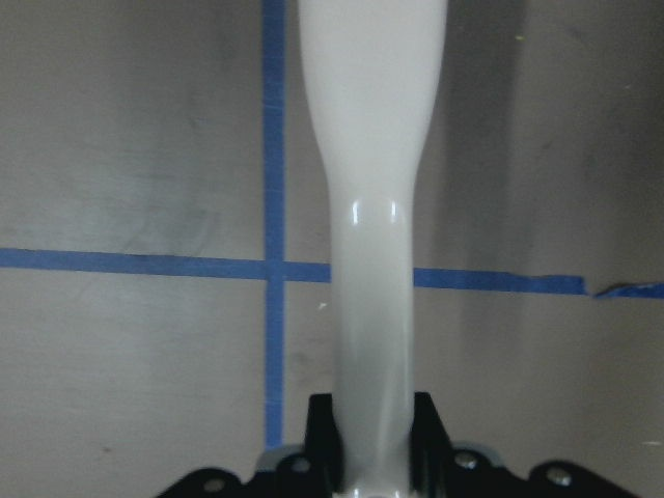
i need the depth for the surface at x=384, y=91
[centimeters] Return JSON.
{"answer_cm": 12.1}
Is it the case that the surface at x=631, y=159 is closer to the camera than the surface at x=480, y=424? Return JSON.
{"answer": true}
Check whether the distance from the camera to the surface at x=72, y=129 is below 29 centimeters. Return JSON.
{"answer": true}
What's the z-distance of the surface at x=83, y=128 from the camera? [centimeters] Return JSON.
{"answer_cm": 21.9}
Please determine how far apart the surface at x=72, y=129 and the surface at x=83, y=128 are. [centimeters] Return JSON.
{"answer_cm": 0.5}
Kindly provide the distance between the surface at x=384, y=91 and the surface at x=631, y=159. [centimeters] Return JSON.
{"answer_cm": 16.1}
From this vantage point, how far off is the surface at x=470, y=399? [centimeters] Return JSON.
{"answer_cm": 25.7}
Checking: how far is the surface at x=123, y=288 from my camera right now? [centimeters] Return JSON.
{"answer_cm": 24.1}
